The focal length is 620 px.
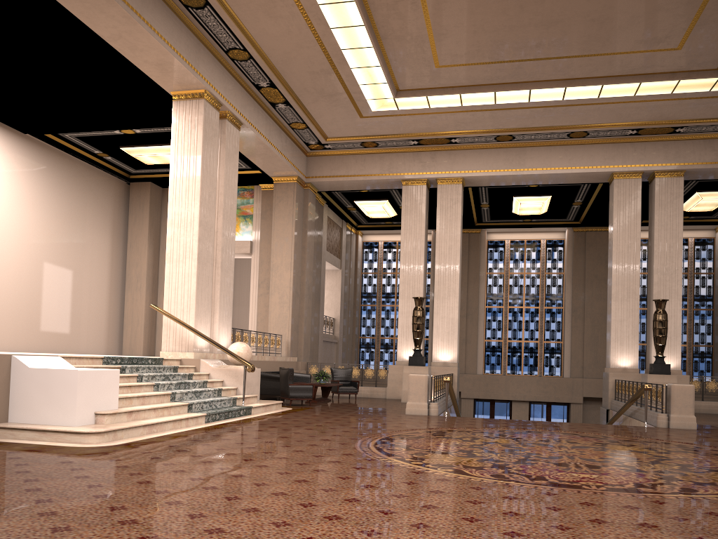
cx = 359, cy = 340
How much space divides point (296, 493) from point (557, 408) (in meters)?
20.3

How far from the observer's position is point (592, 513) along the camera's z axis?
14.4 feet

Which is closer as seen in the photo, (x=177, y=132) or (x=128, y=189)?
(x=177, y=132)

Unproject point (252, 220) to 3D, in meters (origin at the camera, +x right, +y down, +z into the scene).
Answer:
(-3.28, -3.72, 19.07)

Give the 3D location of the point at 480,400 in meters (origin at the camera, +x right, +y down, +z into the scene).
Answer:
(4.73, 2.33, 24.01)

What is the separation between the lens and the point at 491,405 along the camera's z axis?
2383 centimetres

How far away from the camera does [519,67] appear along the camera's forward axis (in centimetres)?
1326

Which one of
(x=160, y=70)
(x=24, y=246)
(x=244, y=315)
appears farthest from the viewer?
(x=244, y=315)

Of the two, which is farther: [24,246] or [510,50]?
[24,246]

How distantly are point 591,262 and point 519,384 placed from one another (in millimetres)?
5275

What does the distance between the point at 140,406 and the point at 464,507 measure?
5.67 meters

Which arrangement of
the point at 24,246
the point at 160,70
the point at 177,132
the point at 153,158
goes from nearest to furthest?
the point at 160,70
the point at 177,132
the point at 24,246
the point at 153,158

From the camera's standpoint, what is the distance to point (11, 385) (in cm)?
743

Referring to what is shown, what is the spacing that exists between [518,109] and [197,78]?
773 centimetres

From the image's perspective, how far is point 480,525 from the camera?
12.9ft

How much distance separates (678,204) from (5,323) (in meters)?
17.3

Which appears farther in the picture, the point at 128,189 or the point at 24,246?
the point at 128,189

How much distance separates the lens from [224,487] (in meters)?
4.83

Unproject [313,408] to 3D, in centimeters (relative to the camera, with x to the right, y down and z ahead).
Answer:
(-97, 144, 1321)

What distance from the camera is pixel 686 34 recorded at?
38.6ft

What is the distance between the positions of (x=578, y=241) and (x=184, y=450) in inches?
792

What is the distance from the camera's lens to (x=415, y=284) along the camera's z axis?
701 inches

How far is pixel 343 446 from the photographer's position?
7374 millimetres
